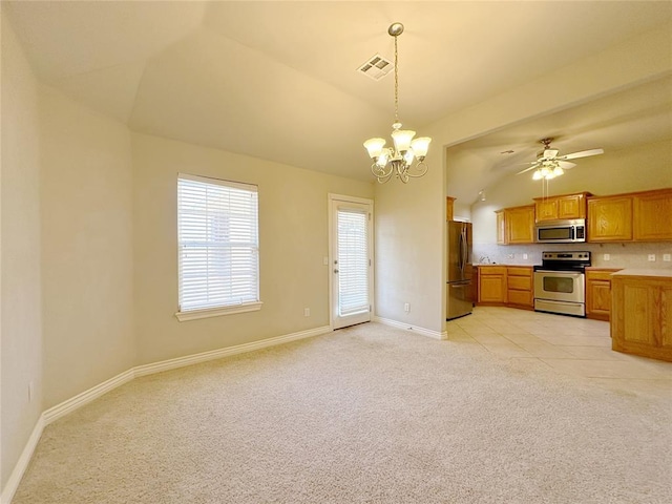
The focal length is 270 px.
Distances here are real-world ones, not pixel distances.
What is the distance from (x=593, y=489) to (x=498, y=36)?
3226 millimetres

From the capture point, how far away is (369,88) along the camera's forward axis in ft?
10.1

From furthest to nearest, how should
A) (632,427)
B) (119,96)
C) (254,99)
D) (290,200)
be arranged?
(290,200) → (254,99) → (119,96) → (632,427)

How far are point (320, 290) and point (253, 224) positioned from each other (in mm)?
1467

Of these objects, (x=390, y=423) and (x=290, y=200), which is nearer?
(x=390, y=423)

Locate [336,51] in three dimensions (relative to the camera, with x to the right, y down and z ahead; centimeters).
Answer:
(0, -184, 250)

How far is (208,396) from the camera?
244 cm

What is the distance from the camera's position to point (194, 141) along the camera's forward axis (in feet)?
10.3

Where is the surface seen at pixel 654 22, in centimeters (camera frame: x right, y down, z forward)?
(254, -183, 217)

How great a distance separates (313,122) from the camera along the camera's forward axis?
342 cm

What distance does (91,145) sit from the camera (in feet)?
7.99

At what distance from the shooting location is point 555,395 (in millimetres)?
2387

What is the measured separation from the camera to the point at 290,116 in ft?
10.6

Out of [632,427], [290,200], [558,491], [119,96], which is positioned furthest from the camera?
[290,200]

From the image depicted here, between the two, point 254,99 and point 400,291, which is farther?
point 400,291

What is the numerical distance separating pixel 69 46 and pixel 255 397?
3.00 metres

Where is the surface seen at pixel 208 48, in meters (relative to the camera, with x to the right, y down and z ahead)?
(-1.10, -1.76, 2.35)

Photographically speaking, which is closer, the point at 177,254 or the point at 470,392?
the point at 470,392

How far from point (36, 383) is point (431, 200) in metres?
4.44

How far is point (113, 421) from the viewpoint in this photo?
6.83ft

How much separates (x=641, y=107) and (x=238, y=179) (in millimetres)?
5327

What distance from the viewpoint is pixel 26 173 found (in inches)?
73.3

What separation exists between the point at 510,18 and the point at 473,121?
1.33 meters
